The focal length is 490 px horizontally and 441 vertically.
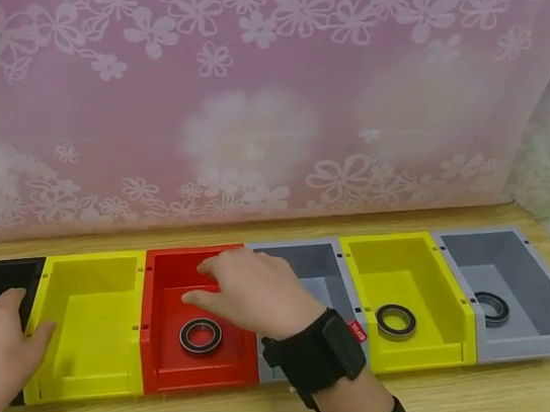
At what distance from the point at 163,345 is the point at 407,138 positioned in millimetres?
421

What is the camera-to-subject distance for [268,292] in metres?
0.414

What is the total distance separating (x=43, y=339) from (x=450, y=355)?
0.436 metres

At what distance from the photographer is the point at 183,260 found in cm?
62.3

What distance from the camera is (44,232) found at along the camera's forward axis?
0.699 metres

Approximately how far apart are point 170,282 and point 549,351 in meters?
0.459

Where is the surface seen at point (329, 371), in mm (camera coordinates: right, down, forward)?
(42, 143, 385)

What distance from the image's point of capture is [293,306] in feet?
1.331

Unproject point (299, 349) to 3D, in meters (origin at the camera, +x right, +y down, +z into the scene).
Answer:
(0.019, 0.126, 0.390)

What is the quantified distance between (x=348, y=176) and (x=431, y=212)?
202 mm

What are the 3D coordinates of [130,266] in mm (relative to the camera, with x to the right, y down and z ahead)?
(-187, 86, 622)

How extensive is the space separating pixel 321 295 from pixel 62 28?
1.542ft

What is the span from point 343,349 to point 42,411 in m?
0.350

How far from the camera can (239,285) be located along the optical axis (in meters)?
0.424

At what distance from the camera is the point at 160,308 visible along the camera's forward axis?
24.12 inches

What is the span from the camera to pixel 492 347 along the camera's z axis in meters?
0.572

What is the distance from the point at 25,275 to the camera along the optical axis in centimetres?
56.7

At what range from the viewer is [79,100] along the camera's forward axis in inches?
21.47
